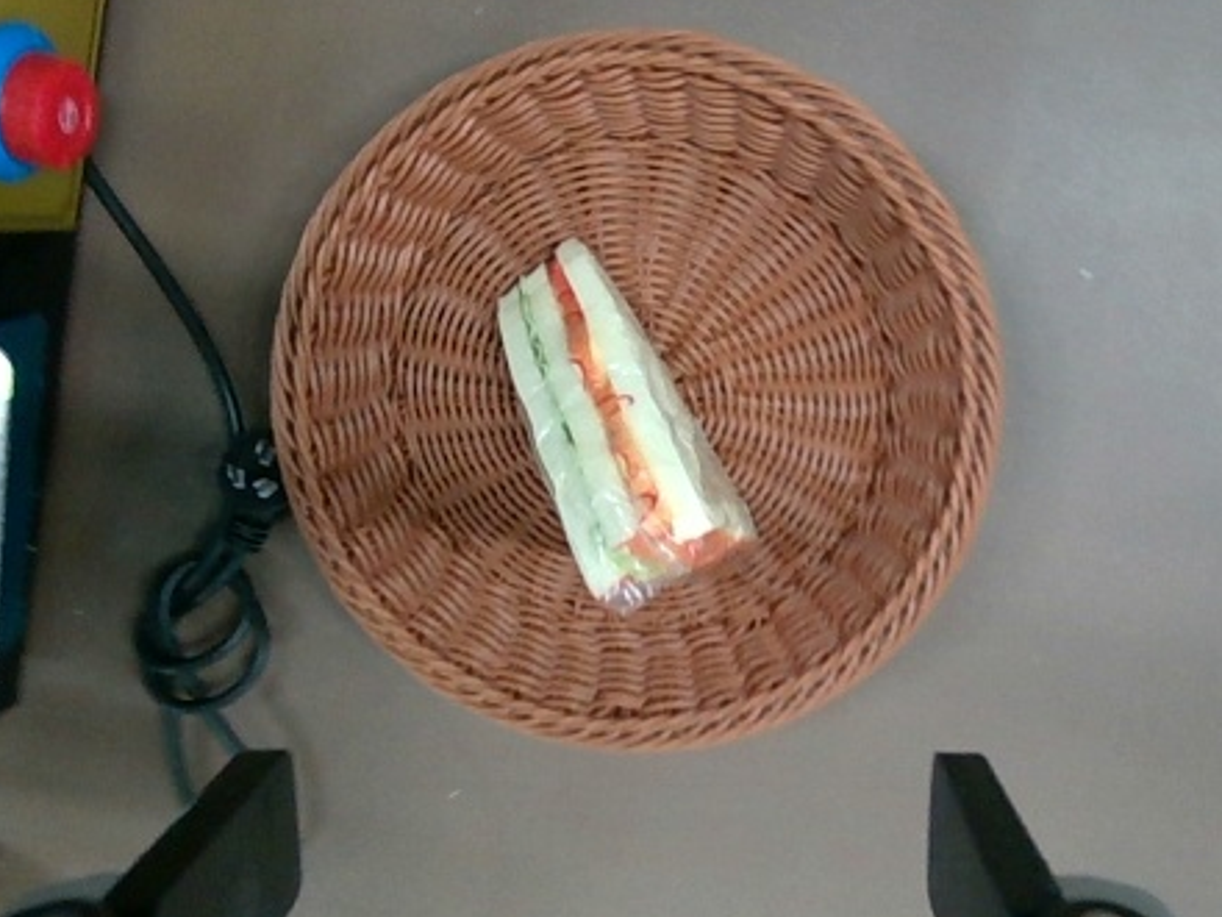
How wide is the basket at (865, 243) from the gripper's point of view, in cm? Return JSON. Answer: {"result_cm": 29.1}
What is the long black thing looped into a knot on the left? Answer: It is a power cable with a plug on it.
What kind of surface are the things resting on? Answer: They are on a plain, flat grey surface.
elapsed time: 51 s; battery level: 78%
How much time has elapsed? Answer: 51 s
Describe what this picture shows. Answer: A wrapped sandwich lies in a round brown woven basket on a grey surface, with a black power cable and a red button at the left and dark gripper fingers at the bottom corners.
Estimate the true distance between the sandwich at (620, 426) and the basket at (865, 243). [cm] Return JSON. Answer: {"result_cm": 13.7}
